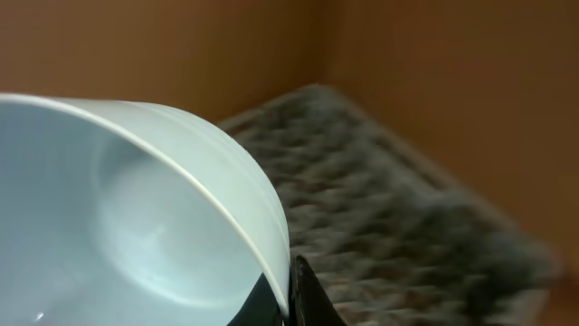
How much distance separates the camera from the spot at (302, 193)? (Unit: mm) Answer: Approximately 475 mm.
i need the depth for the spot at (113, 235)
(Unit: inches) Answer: Approximately 5.0 in.
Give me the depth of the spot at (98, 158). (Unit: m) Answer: Approximately 0.114 m.
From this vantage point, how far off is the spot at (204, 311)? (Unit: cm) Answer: Approximately 12.5 cm.
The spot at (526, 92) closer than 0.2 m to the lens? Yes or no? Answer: No.
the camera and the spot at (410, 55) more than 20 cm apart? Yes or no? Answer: Yes.
